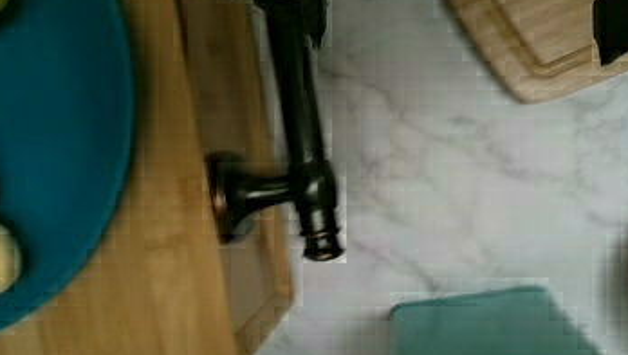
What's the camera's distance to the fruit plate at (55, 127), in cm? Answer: I'd say 28.2 centimeters.
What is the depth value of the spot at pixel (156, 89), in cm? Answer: 27.4 centimeters from the camera.
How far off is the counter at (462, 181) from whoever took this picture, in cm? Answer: The depth is 37.9 centimeters.
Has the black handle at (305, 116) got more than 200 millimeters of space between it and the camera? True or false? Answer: true
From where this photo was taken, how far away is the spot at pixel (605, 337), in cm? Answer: It's roughly 37.1 centimeters from the lens.
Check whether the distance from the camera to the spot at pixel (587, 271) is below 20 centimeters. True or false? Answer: false
